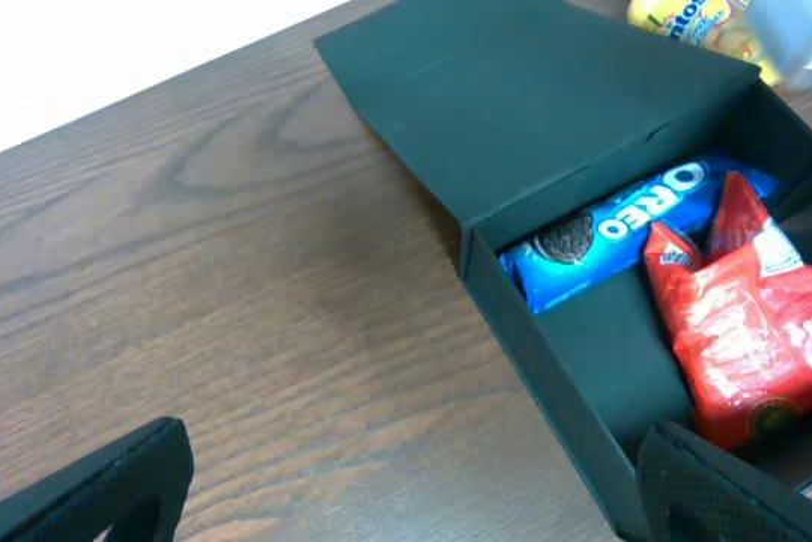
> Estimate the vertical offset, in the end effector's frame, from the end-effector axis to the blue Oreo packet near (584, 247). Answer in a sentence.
It's 0.048 m down.
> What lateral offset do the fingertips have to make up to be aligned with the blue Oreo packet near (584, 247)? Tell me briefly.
Something like 0.108 m right.
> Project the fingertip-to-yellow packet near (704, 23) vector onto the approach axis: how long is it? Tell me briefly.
0.305 m or so.
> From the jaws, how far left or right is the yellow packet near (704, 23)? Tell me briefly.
0.204 m right, roughly.
